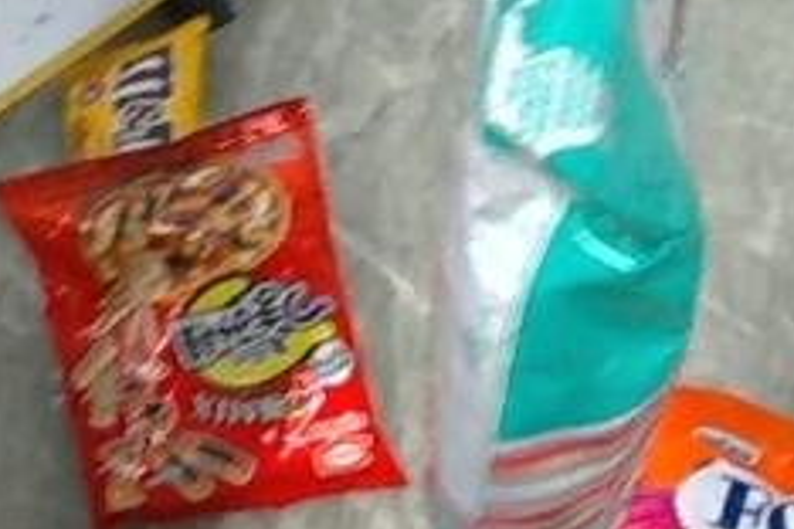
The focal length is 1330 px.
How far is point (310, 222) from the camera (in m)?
0.47
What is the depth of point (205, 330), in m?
0.45
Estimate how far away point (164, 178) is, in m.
0.46
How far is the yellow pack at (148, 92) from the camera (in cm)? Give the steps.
Real size ≈ 5.6 cm
Edge pixels: (66, 123), (200, 74)
Size in the image = √((200 - 66)² + (123 - 74)²) = 143 px
Depth = focal length × real size / size in the image = 1330 × 5.6 / 143 = 52.1 cm
